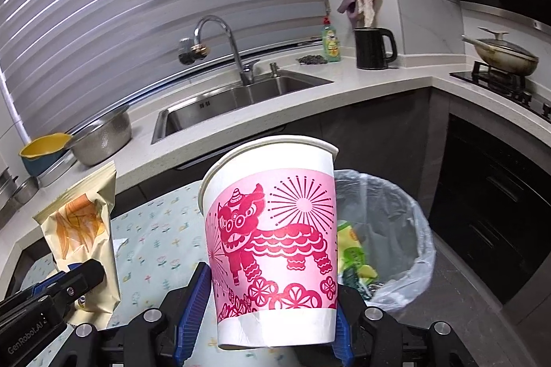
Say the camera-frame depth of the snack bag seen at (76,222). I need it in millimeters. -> 159 mm.
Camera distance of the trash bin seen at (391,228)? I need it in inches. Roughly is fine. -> 15 in.
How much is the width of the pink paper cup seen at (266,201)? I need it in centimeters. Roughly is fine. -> 5 cm.
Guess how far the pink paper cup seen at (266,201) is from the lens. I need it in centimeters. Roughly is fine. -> 9 cm.
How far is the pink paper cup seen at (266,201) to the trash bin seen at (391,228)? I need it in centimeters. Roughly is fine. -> 38 cm.
